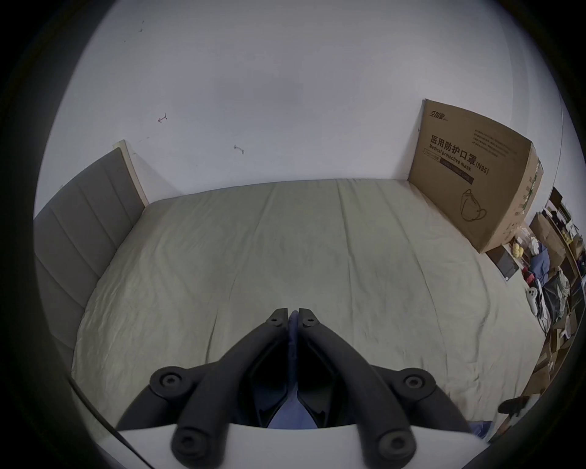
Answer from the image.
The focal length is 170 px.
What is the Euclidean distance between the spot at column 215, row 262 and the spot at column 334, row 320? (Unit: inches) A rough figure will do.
Roughly 13 inches.
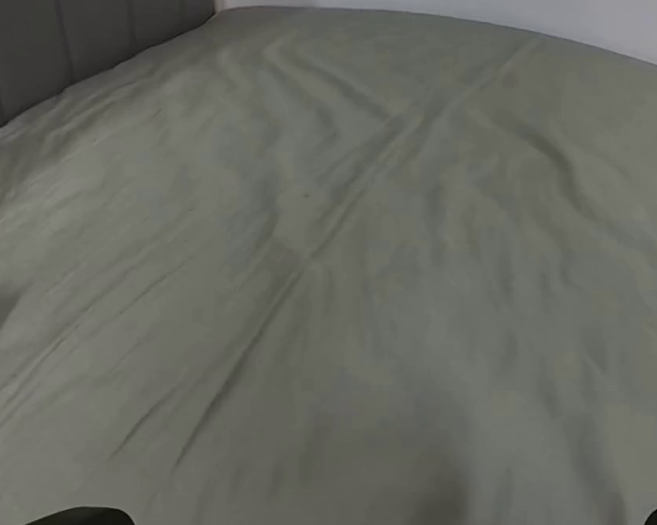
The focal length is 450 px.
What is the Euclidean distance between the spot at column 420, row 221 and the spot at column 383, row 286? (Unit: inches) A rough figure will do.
Roughly 3 inches.
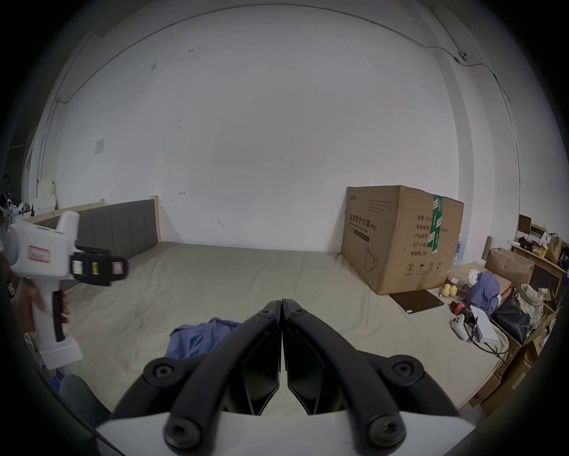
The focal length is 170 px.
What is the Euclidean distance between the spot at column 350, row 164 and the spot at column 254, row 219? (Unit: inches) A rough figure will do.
Roughly 32 inches.
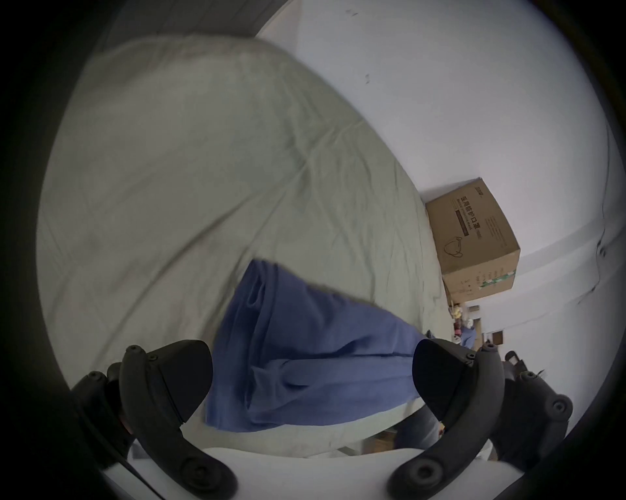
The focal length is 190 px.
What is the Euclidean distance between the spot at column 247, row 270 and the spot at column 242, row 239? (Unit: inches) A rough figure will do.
Roughly 1 inch.
